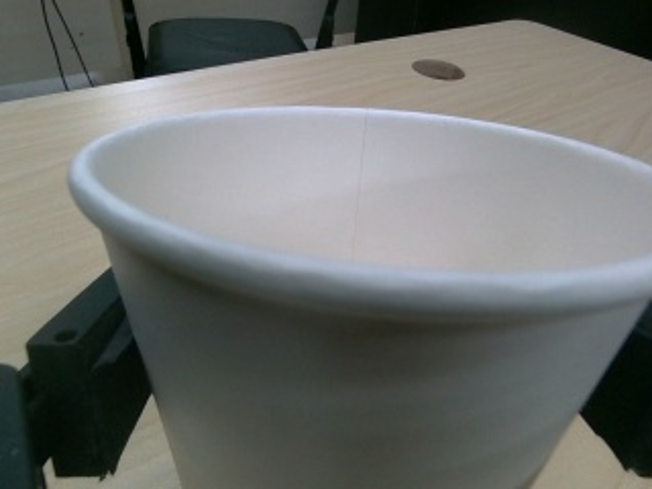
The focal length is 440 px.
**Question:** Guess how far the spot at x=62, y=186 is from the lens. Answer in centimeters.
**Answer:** Estimated at 23.3 cm.

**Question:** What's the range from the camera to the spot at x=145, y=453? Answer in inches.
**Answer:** 5.5 in, roughly.

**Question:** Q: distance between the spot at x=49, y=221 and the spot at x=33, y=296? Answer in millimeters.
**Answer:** About 50 mm.

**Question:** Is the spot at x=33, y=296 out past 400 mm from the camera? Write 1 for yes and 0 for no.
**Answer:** 0

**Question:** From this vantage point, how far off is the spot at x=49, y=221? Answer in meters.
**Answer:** It's 0.213 m away.

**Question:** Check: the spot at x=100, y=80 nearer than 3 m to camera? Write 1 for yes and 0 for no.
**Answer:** 1

